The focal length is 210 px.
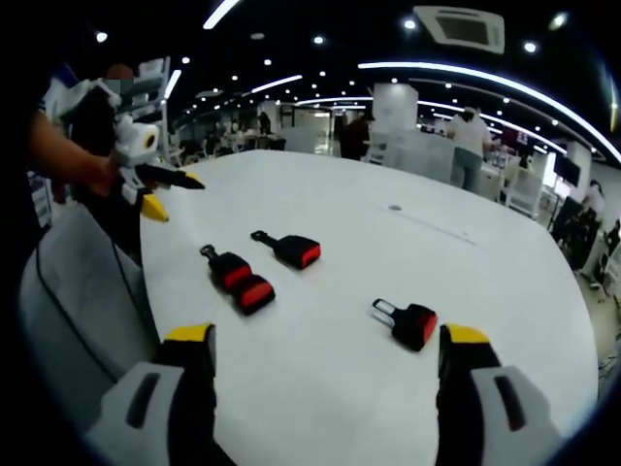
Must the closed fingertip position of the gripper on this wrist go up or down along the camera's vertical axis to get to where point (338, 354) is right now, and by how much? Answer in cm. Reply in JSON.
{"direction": "down", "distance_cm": 6.5}

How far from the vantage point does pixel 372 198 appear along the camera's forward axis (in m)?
0.628

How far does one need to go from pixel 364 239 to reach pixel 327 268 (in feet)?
0.405

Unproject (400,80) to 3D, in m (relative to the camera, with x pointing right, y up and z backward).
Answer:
(2.012, 3.841, -3.556)

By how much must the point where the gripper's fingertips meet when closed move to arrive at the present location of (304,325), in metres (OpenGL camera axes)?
(-0.020, -0.044, -0.106)

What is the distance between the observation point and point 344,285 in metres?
0.293

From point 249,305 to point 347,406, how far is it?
0.161 metres

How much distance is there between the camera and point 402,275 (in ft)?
1.024

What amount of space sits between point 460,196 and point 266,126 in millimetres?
5579

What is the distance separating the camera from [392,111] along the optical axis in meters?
4.025

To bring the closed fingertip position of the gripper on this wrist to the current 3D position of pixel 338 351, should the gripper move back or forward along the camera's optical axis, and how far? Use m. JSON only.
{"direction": "forward", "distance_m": 0.074}

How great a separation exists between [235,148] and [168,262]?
17.997 feet

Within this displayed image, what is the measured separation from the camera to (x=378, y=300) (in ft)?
0.848

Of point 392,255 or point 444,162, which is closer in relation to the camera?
point 392,255

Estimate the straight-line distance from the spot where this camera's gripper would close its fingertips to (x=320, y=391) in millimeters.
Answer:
93

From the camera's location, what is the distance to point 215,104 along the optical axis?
4.459 meters

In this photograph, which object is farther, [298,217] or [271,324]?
[298,217]

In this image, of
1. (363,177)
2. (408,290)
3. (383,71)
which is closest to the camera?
(408,290)

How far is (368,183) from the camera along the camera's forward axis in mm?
780

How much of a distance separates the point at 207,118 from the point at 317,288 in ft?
20.845

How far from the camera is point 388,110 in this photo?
4.063 meters

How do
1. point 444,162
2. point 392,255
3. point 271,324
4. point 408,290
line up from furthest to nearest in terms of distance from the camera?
point 444,162
point 392,255
point 408,290
point 271,324

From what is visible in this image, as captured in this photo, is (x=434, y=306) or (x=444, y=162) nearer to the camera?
(x=434, y=306)

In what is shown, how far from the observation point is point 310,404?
14.6cm

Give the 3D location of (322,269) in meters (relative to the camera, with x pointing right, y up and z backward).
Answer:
(0.009, -0.050, -0.326)

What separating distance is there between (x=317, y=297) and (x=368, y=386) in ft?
0.459

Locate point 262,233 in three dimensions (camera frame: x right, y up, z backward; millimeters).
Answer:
(-111, 10, -406)
